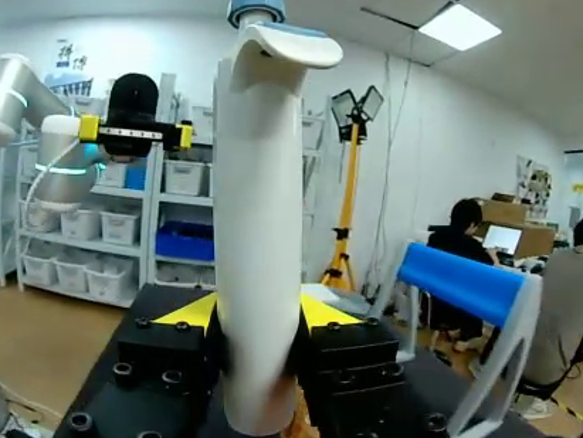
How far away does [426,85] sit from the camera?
287.0 centimetres

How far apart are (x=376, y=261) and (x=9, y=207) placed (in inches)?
140.27

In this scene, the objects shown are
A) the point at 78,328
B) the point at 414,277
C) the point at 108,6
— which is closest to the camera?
the point at 414,277

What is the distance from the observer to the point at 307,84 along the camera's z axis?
2.564 m

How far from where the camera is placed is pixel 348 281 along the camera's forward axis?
8.808 feet

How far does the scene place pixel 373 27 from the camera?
228.2 cm

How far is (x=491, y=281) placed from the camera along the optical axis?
1.071 feet

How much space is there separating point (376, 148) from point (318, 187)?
96.3 cm

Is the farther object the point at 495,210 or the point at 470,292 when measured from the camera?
the point at 495,210

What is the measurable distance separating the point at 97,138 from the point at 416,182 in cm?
307.9

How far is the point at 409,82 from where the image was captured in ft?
9.232

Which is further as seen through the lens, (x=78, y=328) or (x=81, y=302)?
(x=81, y=302)

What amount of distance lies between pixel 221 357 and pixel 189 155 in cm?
239.3

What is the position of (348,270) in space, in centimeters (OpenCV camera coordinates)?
(47.7, 43.0, 246.1)

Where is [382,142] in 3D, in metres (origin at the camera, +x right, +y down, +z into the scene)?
(0.907, -0.734, 2.796)

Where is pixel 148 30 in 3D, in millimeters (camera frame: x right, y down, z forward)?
(-1307, -1742, 2145)

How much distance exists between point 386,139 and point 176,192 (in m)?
2.027

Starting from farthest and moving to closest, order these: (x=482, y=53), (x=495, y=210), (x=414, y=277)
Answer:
(x=495, y=210) → (x=482, y=53) → (x=414, y=277)

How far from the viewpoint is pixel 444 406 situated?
1.321 feet

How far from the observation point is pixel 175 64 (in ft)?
7.427

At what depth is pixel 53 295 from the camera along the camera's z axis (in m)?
1.837

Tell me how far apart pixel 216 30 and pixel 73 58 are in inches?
57.51

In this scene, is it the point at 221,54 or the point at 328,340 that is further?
the point at 221,54
